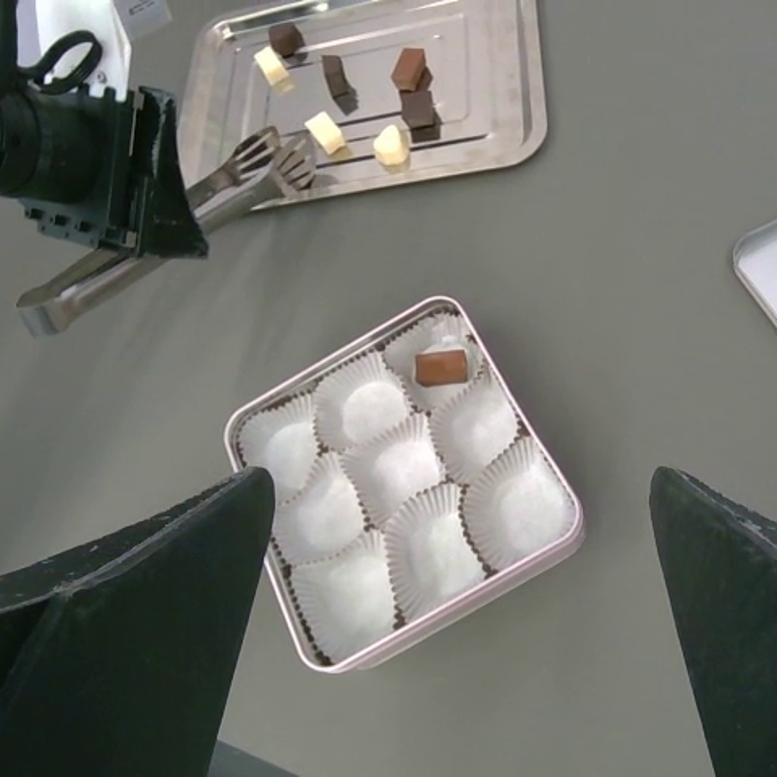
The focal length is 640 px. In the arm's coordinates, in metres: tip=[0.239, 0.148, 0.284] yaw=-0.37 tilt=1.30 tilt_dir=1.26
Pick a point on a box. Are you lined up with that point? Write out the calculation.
Box: pixel (363, 656)
Going straight down, the gripper lands at: (559, 600)
Offset right in the picture ~ -0.105 m
Offset up in the picture ~ -0.032 m
Picture right, in the arm's axes = (cos(yaw), sin(yaw)) = (cos(-0.37), sin(-0.37)) = (0.932, -0.362)
Picture up, in the arm's axes = (-sin(yaw), cos(yaw)) = (0.362, 0.932)
Move = offset right * picture right + offset up * picture up = -0.105 * (0.932, -0.362) + (-0.032) * (0.362, 0.932) = (-0.109, 0.008) m
New position = tip + move = (0.239, 0.148) + (-0.109, 0.008) = (0.130, 0.156) m
Length of the move = sqrt((-0.109)**2 + 0.008**2) = 0.109 m
Lined up (within 0.02 m)? 0.109 >= 0.02, so no
